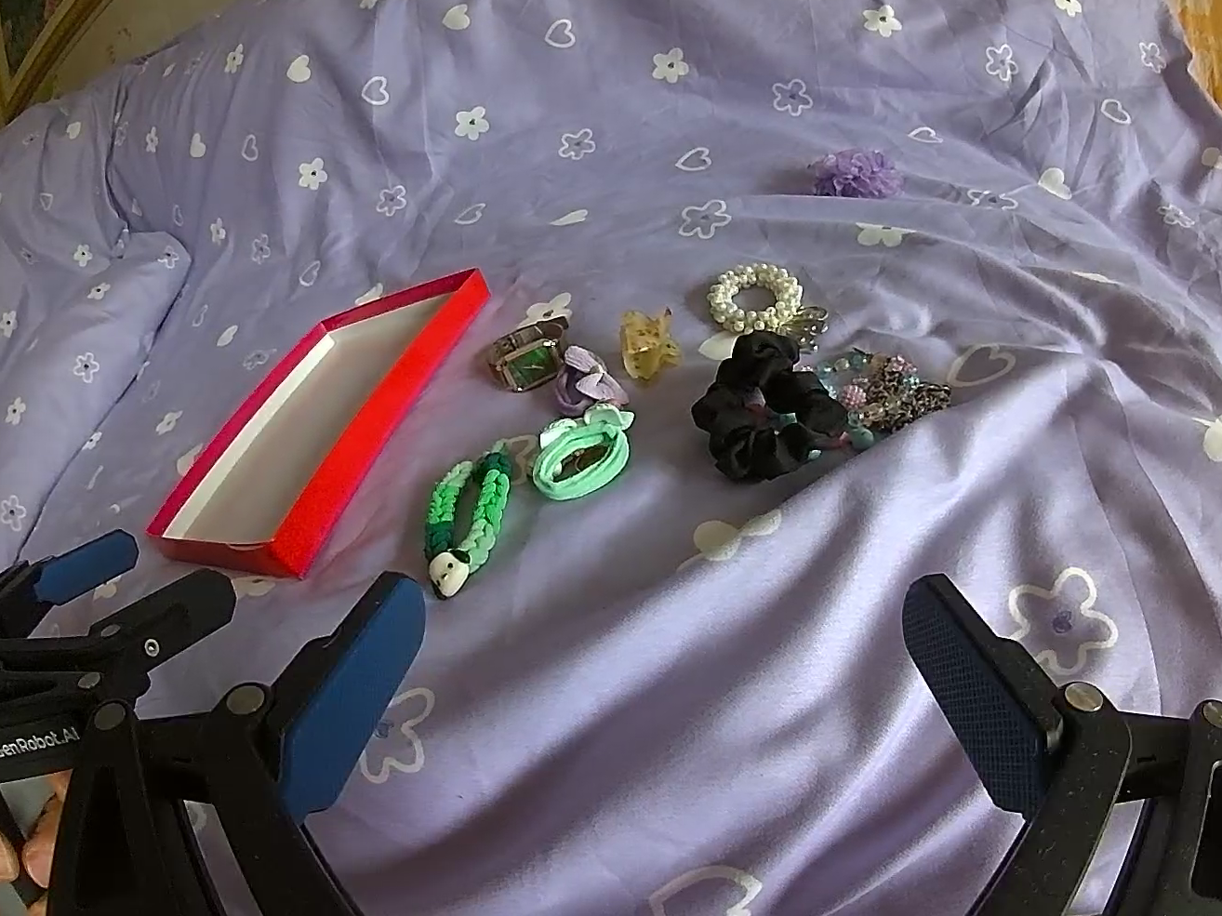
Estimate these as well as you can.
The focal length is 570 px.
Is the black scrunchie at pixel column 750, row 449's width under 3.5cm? Nope.
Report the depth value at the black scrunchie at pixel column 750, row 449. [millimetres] It's roughly 226mm from the lens.
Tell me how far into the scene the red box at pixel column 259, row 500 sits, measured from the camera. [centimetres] Close to 32.9cm.
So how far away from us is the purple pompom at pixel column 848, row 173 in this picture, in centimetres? Depth: 41.5cm.
